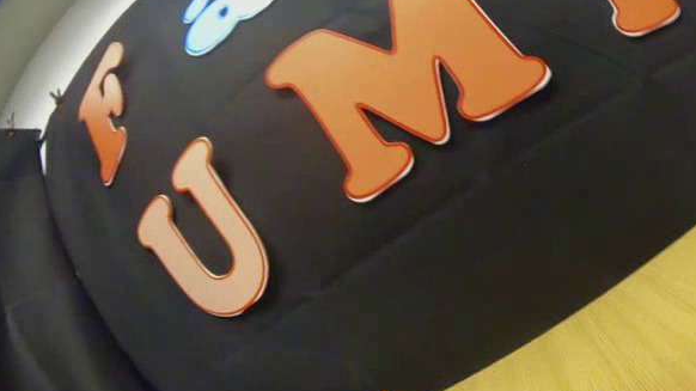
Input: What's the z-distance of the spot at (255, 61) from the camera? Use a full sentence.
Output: The spot at (255, 61) is at a depth of 64.9 cm.
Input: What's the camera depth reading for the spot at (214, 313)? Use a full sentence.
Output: In camera coordinates, the spot at (214, 313) has a depth of 73.3 cm.
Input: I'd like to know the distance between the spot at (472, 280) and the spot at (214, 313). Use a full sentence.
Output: A string stretched from the spot at (472, 280) to the spot at (214, 313) would measure 52.5 cm.
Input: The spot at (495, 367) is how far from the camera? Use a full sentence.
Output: The camera is separated from the spot at (495, 367) by 61.0 cm.
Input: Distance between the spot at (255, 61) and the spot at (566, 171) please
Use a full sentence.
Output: Between the spot at (255, 61) and the spot at (566, 171), the distance is 58.7 cm.
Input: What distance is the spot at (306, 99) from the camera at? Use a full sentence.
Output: The range from the camera to the spot at (306, 99) is 62.7 cm.
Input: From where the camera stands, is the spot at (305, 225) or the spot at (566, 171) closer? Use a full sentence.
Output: Between the spot at (305, 225) and the spot at (566, 171), the one closer to the camera is the spot at (566, 171).
